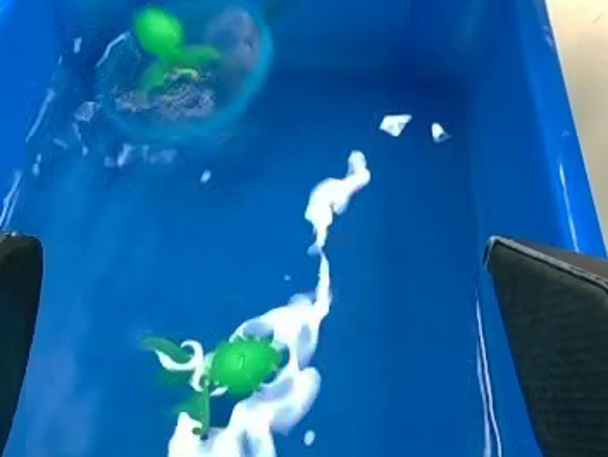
> Say the depth of the spot at 581,387. Answer in mm. Tell me briefly.
The depth at the spot at 581,387 is 79mm.
> Along the viewing direction, how far away is the spot at 35,142? Answer in mm. Tell me briefly.
From the lens, the spot at 35,142 is about 248mm away.
> Distance of the spot at 40,80 from the lens? Answer in mm. Answer in a sentence.
Looking through the camera, the spot at 40,80 is about 252mm away.
> From where the camera stands, is the spot at 391,180 or the spot at 417,331 closer? Answer in a sentence.
In the depth comparison of the spot at 391,180 and the spot at 417,331, the closer one is the spot at 417,331.
> Please compute the straight-line distance between the spot at 40,80 and the spot at 138,40. Answer in mm. Answer in a sentence.
Measured point to point, the spot at 40,80 and the spot at 138,40 are 47mm apart.
> What's the as-the-crow-flies distance from the spot at 417,331 to the spot at 35,142? Answer in mm. Answer in a sentence.
A straight line from the spot at 417,331 to the spot at 35,142 would be 154mm long.
> The spot at 138,40: more than 520mm from the lens or not?
no
